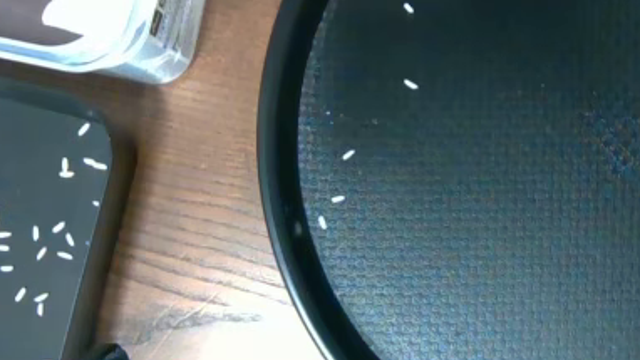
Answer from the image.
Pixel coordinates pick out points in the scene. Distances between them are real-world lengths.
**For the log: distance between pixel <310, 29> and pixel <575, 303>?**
0.188 meters.

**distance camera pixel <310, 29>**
0.263 meters.

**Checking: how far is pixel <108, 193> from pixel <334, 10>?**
0.140 meters.

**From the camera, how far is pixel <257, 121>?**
0.257 meters.

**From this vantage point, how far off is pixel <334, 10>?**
0.265 meters.

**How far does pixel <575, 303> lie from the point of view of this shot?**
0.257 meters.

